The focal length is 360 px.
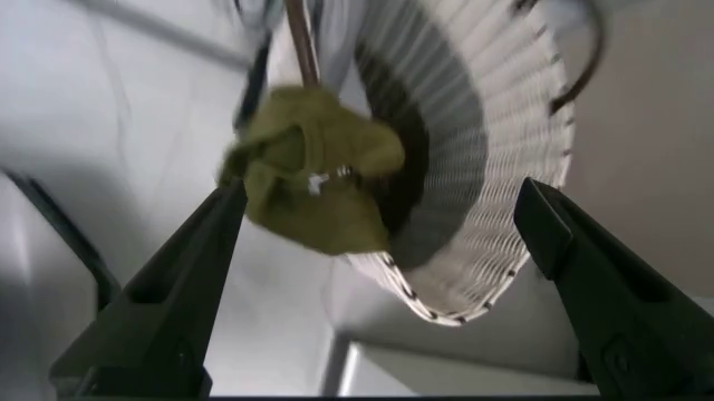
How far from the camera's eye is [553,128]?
445mm

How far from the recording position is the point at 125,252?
25.28 inches

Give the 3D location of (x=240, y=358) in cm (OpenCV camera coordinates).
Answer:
(-21.9, 30.5, 69.5)

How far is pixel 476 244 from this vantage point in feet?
1.558

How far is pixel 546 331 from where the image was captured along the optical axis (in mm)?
1004

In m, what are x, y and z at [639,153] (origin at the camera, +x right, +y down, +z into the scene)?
(0.690, -0.115, 0.858)

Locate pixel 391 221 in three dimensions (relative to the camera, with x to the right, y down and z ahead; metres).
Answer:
(0.072, 0.039, 0.699)

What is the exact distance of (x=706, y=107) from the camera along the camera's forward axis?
772mm

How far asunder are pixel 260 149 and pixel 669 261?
892 mm

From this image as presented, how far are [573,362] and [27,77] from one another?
143.2cm

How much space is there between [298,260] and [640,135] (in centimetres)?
86.9

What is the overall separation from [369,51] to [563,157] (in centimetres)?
41.4

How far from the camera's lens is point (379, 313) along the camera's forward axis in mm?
817

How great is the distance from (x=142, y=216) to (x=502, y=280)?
0.612 metres

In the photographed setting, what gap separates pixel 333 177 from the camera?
0.305m

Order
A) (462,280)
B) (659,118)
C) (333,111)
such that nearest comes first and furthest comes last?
(333,111) < (462,280) < (659,118)

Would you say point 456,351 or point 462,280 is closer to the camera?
point 462,280

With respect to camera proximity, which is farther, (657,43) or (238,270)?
(657,43)

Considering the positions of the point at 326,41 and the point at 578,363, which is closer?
the point at 326,41

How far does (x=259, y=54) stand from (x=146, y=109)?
25.2 cm

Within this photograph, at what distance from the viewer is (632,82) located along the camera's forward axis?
0.912m

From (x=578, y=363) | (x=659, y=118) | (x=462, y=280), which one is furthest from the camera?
(x=578, y=363)

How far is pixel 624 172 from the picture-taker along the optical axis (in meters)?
0.875
